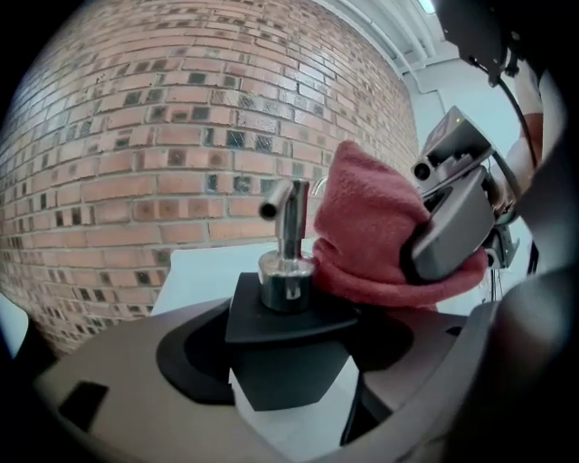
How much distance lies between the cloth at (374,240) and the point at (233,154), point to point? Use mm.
381

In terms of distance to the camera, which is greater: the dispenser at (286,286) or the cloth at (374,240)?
dispenser

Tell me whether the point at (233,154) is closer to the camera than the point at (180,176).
No

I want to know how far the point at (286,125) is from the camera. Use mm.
366

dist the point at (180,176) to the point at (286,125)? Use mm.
338

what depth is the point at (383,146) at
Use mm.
652

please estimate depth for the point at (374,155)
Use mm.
613

